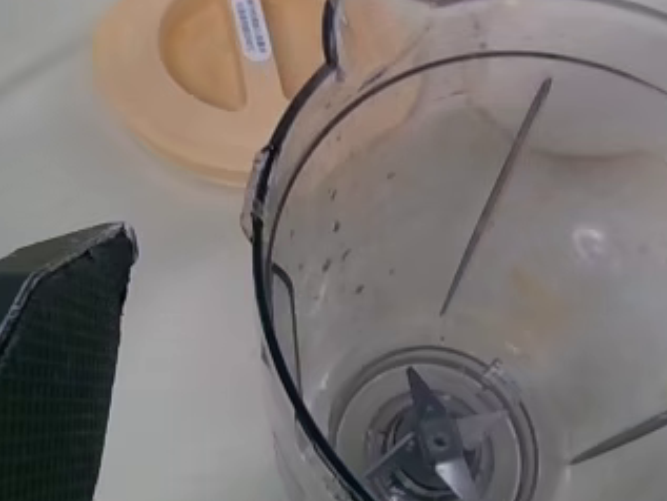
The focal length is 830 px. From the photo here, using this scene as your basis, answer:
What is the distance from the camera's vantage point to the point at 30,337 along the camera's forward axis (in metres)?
0.071

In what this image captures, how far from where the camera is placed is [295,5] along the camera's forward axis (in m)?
0.353

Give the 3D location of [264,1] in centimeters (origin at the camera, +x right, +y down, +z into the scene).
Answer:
(-2.9, -10.7, 35.0)

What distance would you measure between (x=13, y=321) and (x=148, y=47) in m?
0.279

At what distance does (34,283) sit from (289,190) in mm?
83

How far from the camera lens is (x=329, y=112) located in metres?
0.159

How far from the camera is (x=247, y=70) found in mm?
326

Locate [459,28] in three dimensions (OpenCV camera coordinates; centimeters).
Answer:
(2.7, -4.7, 17.3)

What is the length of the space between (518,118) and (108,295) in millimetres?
127

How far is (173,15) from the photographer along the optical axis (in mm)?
341

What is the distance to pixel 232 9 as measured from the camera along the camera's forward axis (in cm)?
33.8

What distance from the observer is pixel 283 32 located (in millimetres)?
346

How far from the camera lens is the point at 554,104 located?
19.0 centimetres

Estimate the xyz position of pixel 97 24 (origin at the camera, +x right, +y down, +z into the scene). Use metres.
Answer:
(-0.102, -0.098, 0.357)

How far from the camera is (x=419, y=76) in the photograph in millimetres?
180
